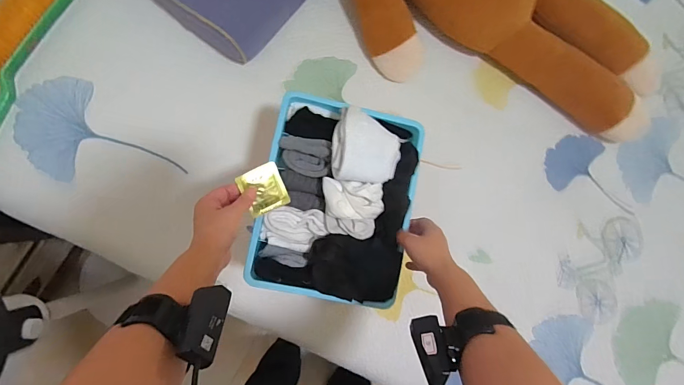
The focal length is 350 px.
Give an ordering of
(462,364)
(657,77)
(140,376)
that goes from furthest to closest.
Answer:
(657,77) > (462,364) > (140,376)

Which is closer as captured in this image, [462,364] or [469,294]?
[462,364]

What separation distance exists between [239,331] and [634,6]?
4.614 ft

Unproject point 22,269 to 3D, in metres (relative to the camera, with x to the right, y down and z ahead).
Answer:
(-0.714, 0.172, 0.787)

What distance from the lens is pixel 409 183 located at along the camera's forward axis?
1.883 feet

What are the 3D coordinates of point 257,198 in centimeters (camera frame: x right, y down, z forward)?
(-12.2, 0.8, 50.7)

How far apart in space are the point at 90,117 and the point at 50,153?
0.093 m

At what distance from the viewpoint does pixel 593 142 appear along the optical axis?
82.8 cm

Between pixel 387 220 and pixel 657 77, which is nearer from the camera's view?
pixel 387 220

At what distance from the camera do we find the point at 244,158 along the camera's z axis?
72.2 cm

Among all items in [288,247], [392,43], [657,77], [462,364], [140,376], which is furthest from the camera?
[657,77]

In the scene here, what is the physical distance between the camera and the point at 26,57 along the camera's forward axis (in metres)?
0.619

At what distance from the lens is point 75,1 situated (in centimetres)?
63.2

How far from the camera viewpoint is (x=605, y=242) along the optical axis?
0.811 meters

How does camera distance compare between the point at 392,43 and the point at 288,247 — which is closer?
the point at 288,247

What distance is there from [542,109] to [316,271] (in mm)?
642

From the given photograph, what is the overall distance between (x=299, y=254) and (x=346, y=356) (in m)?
0.313

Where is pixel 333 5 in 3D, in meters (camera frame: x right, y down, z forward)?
(-0.018, -0.395, 0.746)

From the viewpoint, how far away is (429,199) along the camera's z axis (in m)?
0.820

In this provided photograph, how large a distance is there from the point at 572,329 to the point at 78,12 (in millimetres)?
1178

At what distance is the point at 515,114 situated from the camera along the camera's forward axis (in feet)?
2.620

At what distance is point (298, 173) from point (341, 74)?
30.5 cm

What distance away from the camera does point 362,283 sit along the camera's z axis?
0.543 meters
